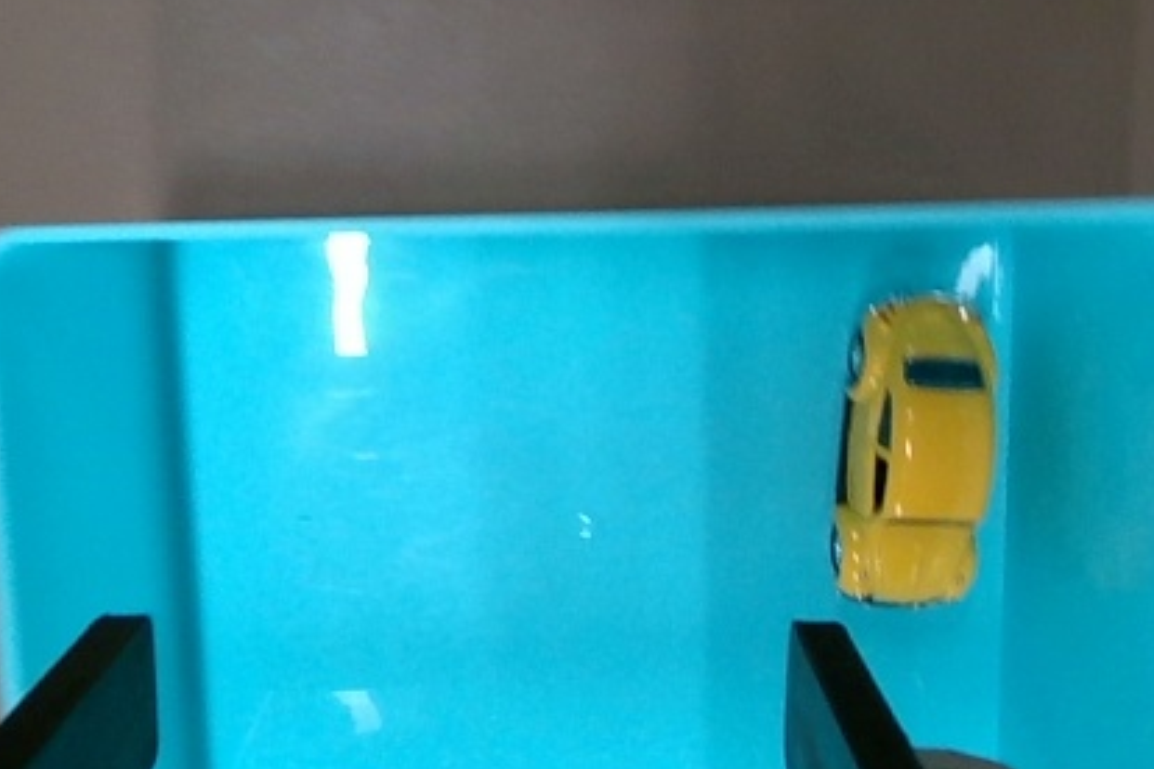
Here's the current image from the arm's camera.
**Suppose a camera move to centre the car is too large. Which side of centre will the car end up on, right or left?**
left

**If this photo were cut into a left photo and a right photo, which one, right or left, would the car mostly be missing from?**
left

